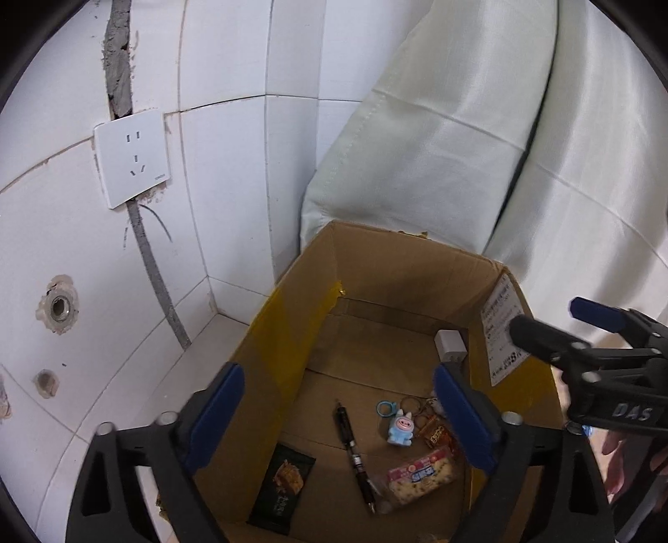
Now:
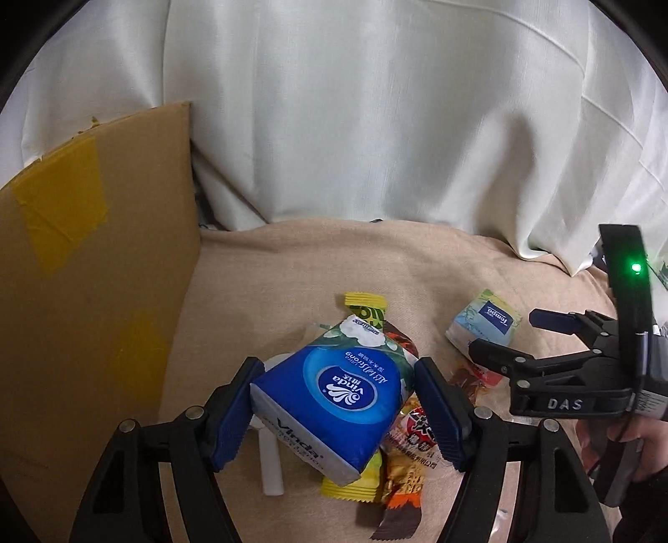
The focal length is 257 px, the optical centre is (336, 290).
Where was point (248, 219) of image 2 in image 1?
hidden
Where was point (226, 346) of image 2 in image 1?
hidden
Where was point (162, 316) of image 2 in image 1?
hidden
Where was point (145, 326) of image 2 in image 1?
hidden
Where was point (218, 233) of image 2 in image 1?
hidden
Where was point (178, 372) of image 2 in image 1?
hidden
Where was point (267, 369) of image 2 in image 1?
hidden
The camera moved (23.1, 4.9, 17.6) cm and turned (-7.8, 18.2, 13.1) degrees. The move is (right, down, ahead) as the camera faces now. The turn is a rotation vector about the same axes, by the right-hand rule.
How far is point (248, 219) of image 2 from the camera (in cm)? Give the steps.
In image 1: hidden, so can't triangulate
Estimated depth ≈ 24.8 cm
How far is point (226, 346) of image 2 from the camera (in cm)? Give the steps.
In image 1: hidden, so can't triangulate
Estimated depth ≈ 17.6 cm
